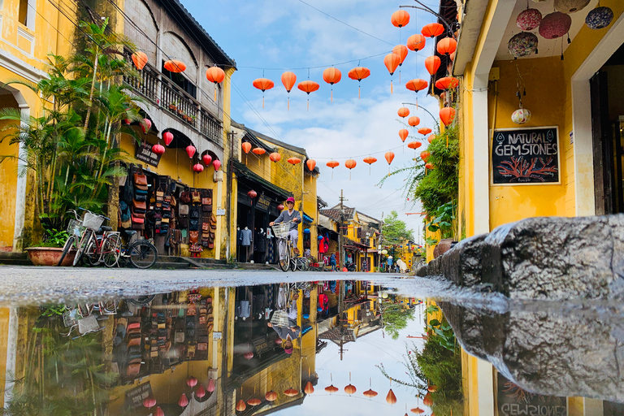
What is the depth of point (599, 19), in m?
4.21
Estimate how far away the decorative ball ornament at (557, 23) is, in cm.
451.6
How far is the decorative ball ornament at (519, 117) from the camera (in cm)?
592.2
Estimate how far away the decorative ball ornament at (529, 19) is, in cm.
459.8
